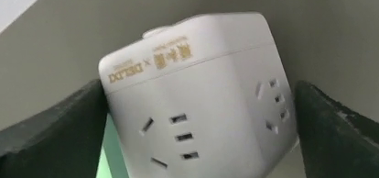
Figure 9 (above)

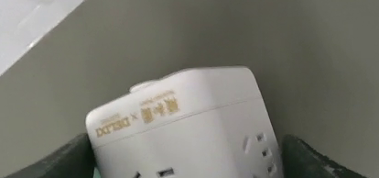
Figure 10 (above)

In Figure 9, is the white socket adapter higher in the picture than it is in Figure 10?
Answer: Yes
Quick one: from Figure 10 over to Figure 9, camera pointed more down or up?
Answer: Down
